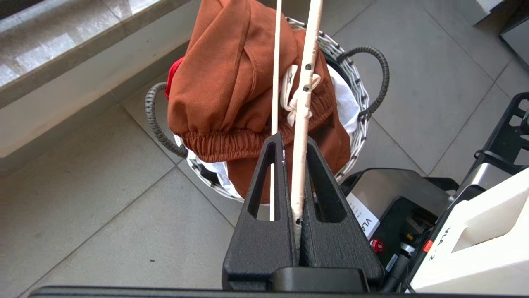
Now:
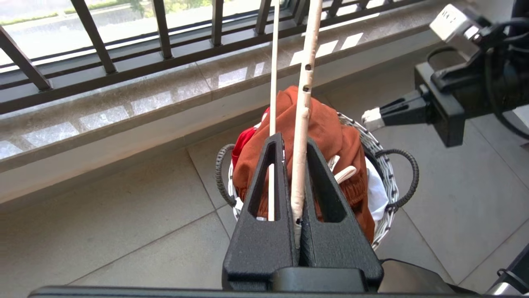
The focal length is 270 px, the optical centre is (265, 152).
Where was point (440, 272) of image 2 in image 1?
[414, 167]
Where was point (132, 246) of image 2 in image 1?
[92, 228]
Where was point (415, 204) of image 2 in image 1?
[381, 108]
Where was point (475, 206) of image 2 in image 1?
[437, 97]
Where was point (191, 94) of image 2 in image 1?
[94, 30]
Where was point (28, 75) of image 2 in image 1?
out of view
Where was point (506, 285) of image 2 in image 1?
[485, 166]
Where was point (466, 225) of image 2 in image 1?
[431, 118]
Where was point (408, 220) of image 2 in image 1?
[378, 126]
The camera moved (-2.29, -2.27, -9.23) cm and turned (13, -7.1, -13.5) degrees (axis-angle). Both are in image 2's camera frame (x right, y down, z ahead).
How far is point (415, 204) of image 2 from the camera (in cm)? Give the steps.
In image 1: (381, 108)
Lens distortion: small
With the camera's turn undone = (381, 108) rotated by (-13, 7.1, 13.5) degrees = (423, 203)
Shift in x = 423 - 415 = 8 px, too small to triangulate
Depth by eye ≈ 102.4 cm
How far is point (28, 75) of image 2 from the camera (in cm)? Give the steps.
In image 1: out of view, so can't triangulate
Depth by eye ≈ 47.5 cm
